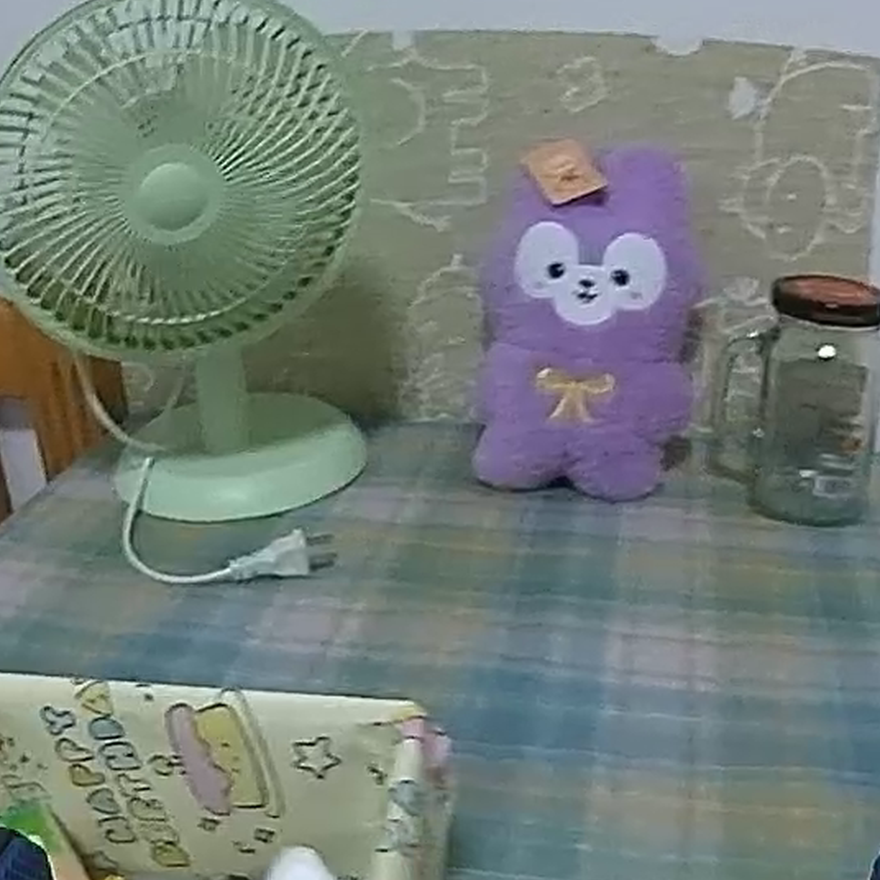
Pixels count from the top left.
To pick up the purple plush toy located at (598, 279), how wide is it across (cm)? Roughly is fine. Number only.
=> 12
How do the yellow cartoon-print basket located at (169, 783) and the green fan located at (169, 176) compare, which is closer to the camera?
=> yellow cartoon-print basket
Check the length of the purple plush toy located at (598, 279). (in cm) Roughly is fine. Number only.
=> 19
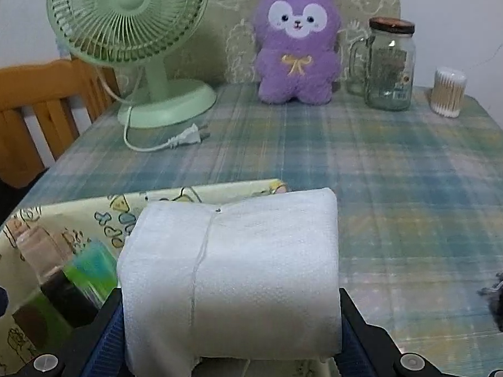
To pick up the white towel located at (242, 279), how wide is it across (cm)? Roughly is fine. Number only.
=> 7
